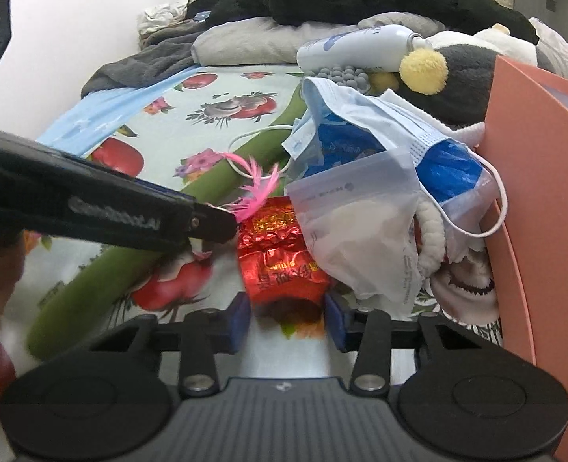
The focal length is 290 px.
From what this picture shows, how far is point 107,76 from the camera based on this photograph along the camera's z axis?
0.604 meters

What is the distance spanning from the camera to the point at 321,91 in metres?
0.186

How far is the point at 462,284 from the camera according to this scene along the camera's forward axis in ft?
0.543

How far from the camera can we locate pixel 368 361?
0.213ft

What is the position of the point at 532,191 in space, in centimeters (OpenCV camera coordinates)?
(13.9, -2.2, 11.9)

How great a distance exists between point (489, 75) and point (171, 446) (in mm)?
348

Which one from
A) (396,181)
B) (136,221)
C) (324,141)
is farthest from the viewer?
(324,141)

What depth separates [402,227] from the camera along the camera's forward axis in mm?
144

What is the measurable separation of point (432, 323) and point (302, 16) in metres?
0.638

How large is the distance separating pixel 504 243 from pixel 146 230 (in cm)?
19.3

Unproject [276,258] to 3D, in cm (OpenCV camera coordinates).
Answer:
(-0.4, 1.5, 16.5)

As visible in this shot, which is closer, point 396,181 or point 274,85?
point 396,181

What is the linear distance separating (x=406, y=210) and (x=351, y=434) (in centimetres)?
12.2

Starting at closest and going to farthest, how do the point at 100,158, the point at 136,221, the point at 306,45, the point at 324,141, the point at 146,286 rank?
the point at 136,221 < the point at 146,286 < the point at 324,141 < the point at 100,158 < the point at 306,45

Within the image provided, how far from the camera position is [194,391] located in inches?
2.11

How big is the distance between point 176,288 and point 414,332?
0.157 m

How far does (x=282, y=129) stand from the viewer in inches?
10.48

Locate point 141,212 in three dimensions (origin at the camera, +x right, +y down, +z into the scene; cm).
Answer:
(-4.2, -0.5, 7.8)

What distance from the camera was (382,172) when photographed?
5.72 inches

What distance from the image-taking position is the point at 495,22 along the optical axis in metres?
0.302

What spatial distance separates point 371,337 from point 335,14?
2.043 ft

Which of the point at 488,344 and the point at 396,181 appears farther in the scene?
the point at 396,181

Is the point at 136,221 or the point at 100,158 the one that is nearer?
the point at 136,221
